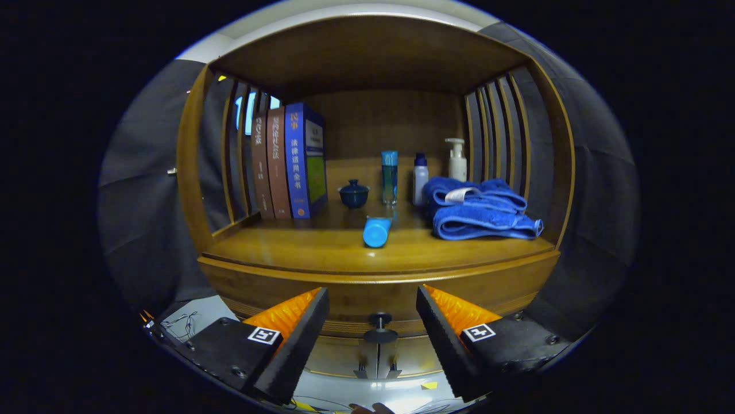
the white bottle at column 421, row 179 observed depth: 15.5 in
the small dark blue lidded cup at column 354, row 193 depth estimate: 15.5 in
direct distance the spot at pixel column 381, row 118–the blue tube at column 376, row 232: 15.4 in
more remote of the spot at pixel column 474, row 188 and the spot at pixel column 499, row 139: the spot at pixel column 499, row 139
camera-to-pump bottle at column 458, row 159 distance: 15.5 in
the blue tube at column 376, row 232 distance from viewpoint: 8.9 in
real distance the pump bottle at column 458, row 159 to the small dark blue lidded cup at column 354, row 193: 10.3 in
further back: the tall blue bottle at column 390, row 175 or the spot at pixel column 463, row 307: the tall blue bottle at column 390, row 175
